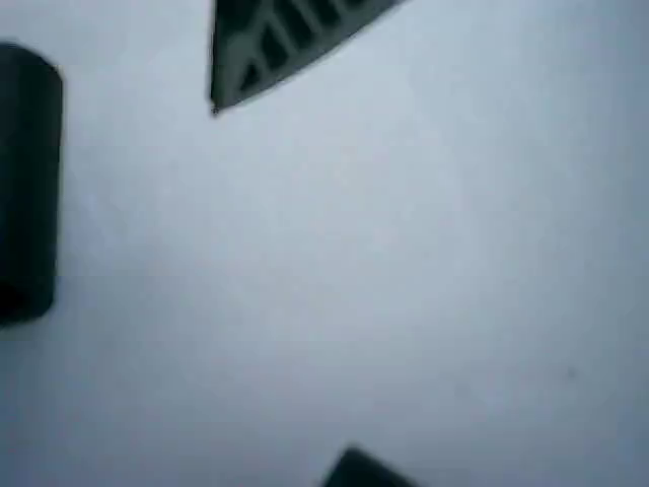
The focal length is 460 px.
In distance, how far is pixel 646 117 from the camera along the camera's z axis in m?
0.170

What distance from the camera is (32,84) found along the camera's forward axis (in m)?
0.144

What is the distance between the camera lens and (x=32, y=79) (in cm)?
14.4

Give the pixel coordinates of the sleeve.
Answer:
[25, 184]
